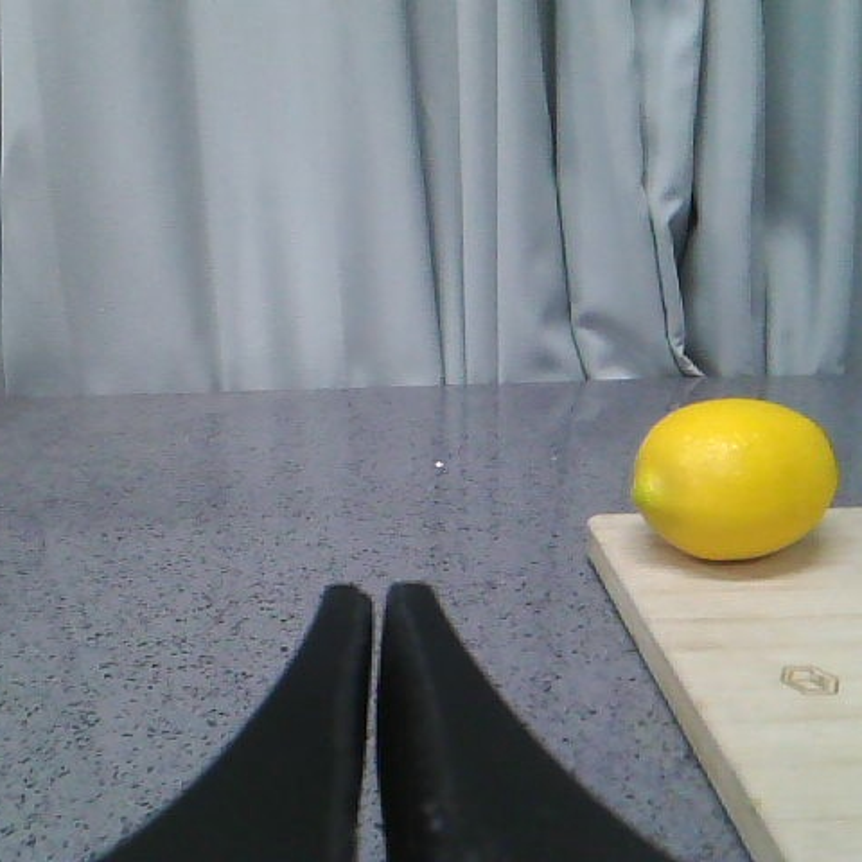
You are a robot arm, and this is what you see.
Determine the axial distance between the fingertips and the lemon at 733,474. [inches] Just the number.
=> 8.1
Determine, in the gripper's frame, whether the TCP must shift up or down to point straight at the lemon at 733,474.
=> down
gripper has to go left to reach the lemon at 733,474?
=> No.
